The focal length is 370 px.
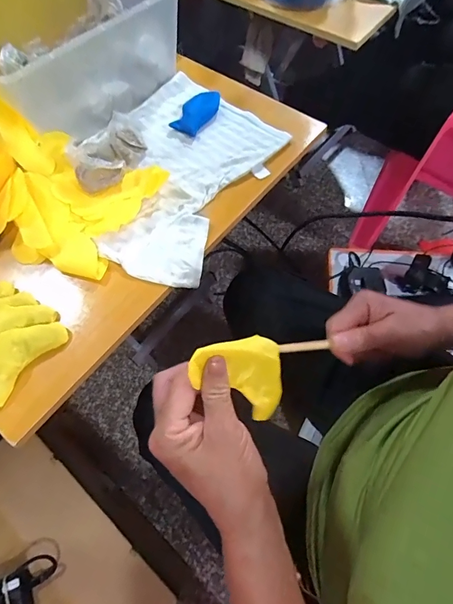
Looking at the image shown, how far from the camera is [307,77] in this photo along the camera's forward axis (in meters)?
1.074

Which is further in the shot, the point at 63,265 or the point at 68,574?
the point at 68,574

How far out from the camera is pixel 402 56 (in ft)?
2.703

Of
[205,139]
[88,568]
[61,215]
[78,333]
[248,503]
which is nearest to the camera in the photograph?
[248,503]

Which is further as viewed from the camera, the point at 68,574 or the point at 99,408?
the point at 99,408

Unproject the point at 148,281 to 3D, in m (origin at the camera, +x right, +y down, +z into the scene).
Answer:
(-0.099, -0.026, 0.465)

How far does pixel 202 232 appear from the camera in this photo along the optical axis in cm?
48.6

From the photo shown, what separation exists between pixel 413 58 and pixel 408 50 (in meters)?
0.022

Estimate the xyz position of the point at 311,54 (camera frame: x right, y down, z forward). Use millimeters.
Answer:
(231, -674, 997)

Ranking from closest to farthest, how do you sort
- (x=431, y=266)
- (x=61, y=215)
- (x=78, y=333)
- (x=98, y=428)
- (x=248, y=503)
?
1. (x=248, y=503)
2. (x=78, y=333)
3. (x=61, y=215)
4. (x=431, y=266)
5. (x=98, y=428)

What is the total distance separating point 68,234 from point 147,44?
32.0 centimetres

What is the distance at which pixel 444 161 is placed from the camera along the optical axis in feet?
2.278

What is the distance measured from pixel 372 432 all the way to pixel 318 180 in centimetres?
92.8

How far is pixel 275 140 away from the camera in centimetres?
55.1

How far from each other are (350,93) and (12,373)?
109.0 cm

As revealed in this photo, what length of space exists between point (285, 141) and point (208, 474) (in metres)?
0.476

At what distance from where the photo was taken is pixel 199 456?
246 mm

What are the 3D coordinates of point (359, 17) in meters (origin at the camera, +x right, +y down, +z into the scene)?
(0.220, -0.473, 0.608)

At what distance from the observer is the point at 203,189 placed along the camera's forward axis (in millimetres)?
514

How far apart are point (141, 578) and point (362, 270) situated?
69.2 cm

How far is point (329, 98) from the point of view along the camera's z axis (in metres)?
1.100

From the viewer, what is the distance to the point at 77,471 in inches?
27.71
